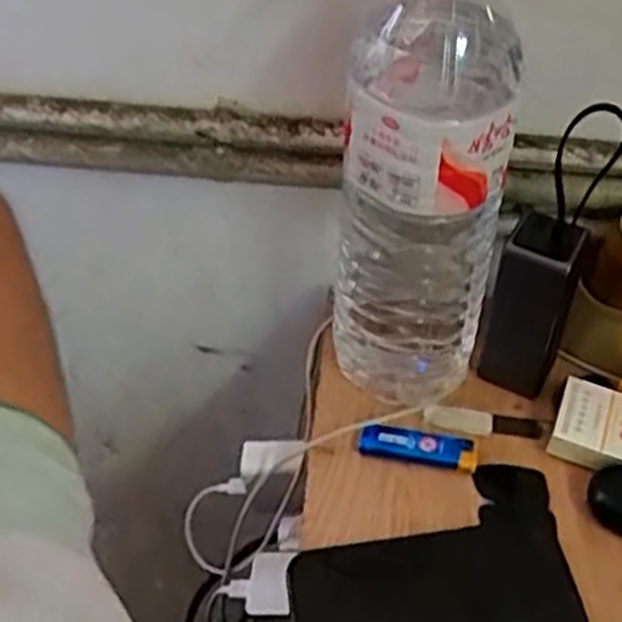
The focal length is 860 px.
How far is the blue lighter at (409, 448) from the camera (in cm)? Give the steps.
Edge pixels: (357, 437), (477, 458)
True size ≈ 8.2 cm
Size in pixels = √((477 − 357)² + (458 − 437)²) = 122 px
Depth = focal length × true size ÷ size in pixels = 860 × 8.2 ÷ 122 = 57.8 cm
